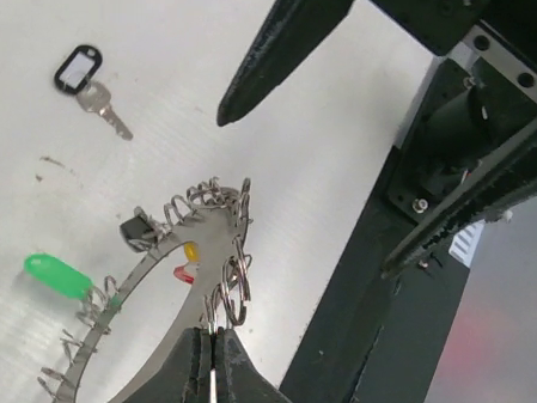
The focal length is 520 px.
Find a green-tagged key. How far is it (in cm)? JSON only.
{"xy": [59, 276], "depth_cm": 33.8}
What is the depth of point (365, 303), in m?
0.439
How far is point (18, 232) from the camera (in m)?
0.343
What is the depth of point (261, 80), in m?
0.159
